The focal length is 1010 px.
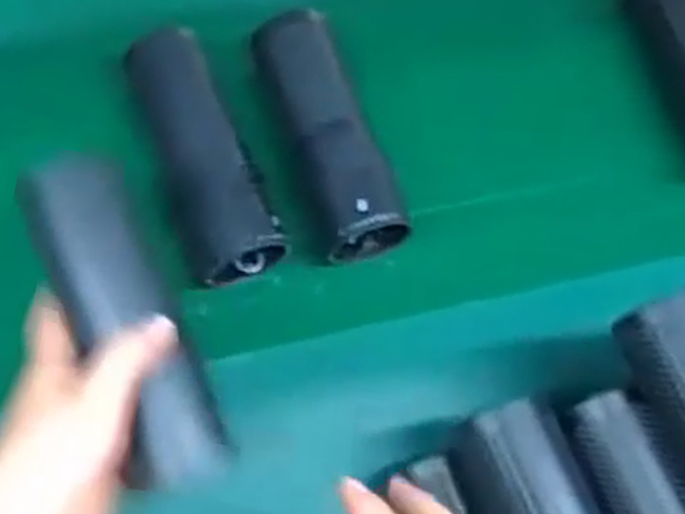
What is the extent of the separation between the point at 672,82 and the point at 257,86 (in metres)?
0.29

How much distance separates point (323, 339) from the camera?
0.66 meters

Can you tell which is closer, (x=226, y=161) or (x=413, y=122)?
(x=226, y=161)

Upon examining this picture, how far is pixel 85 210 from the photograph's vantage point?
0.49 m

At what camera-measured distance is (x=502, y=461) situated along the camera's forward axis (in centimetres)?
52.2

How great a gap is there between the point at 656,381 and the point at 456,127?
23.2 cm

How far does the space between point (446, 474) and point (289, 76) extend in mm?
267

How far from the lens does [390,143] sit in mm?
697

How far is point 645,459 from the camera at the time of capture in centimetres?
53.9

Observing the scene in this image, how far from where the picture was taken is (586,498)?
0.53 meters

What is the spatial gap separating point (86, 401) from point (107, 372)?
0.62 inches

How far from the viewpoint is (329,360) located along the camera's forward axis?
653mm

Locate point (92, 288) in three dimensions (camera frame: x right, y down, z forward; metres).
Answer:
(-0.119, 0.016, 0.472)

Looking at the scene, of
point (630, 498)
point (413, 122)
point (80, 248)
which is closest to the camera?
point (80, 248)

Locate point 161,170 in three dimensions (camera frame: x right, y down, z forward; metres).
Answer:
(-0.113, -0.054, 0.620)

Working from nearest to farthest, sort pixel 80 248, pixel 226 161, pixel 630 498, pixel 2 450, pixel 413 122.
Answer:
pixel 2 450 < pixel 80 248 < pixel 630 498 < pixel 226 161 < pixel 413 122

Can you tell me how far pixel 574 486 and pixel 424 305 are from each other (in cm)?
17.8

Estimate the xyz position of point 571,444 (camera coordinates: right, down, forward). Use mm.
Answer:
(114, 94, 543)

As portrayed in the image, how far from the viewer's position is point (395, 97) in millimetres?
700

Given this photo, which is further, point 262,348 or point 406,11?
point 406,11

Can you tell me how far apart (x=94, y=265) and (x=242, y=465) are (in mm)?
186

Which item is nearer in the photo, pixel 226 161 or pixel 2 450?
pixel 2 450

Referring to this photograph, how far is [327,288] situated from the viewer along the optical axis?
67.3 centimetres
